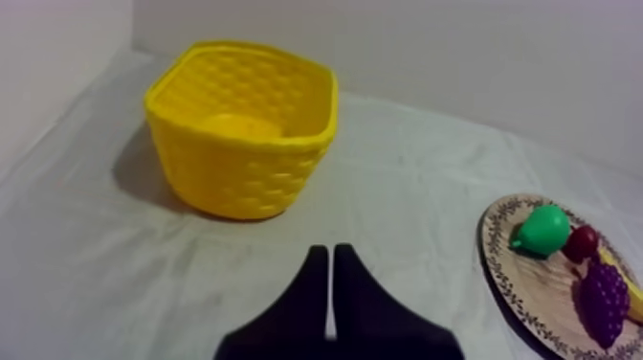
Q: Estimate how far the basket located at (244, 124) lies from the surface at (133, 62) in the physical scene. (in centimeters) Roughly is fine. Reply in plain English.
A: That's roughly 29 cm.
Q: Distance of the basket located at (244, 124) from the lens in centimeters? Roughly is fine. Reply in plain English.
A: 53 cm, roughly.
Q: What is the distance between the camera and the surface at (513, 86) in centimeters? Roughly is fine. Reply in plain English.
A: Roughly 68 cm.
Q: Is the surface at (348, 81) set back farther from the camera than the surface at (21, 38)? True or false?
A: true
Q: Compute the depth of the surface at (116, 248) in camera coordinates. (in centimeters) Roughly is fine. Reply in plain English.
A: 32 cm.
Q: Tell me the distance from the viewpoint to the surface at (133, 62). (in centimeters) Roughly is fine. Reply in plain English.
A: Looks like 61 cm.
